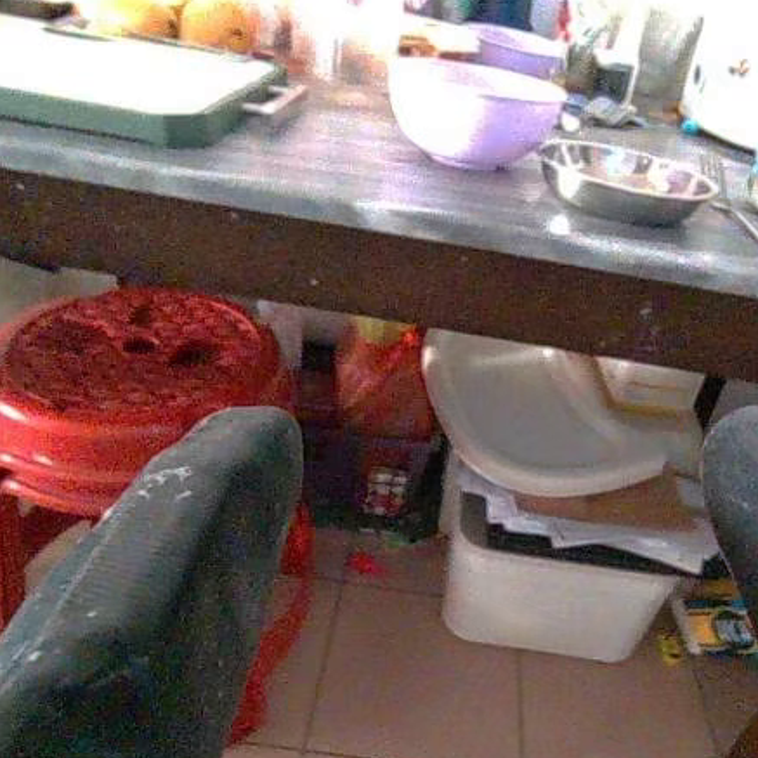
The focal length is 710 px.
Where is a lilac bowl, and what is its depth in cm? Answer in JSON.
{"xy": [472, 115], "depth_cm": 49.3}
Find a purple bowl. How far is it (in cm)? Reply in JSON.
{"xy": [507, 49], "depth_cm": 81.2}
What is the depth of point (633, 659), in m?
1.061
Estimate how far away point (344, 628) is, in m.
1.022
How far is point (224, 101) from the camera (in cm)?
51.3
